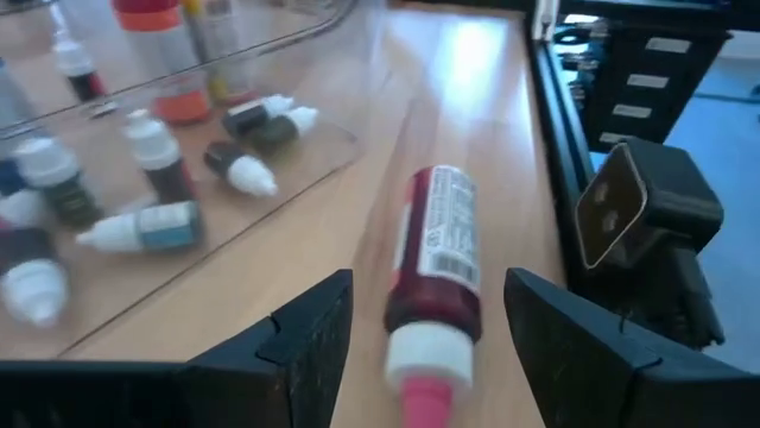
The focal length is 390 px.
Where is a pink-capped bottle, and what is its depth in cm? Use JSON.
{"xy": [434, 327], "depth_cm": 12.6}
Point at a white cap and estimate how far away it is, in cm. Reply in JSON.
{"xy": [36, 293], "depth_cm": 14.3}
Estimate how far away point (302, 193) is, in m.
0.219
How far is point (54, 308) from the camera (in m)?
0.144
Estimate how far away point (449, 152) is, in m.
0.257
